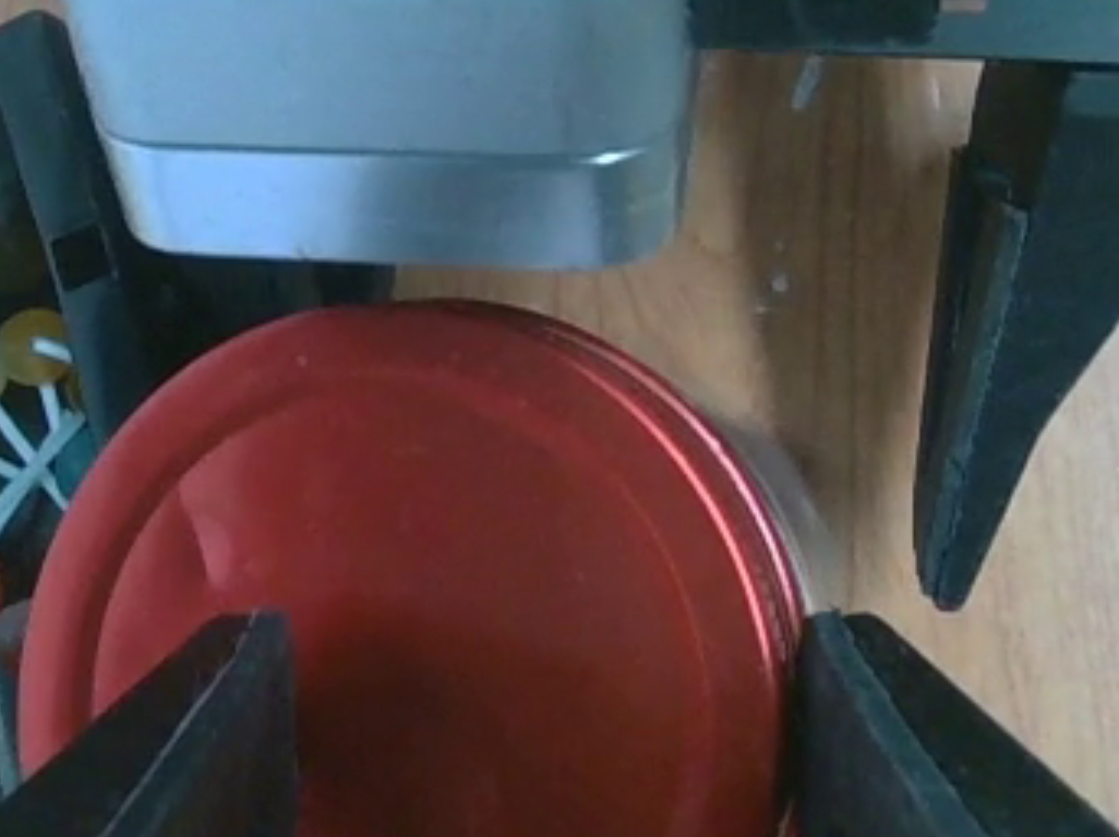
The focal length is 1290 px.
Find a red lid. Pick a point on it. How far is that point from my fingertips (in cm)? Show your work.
Where the fingertips would meet: at (550, 699), depth: about 9.5 cm
Red lid: at (528, 573), depth: about 9.4 cm
Forward = object depth - fingertip depth = 9.4 - 9.5 = -0.1 cm
Right of the fingertips: about -0.2 cm
Down from the fingertips: about -1.0 cm
Distance = sqrt(forward^2 + right^2 + down^2) = sqrt((-0.1)^2 + (-0.2)^2 + (-1.0)^2) = 1.0 cm
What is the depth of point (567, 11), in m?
0.078
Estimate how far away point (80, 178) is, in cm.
15.6
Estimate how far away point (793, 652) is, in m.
0.094
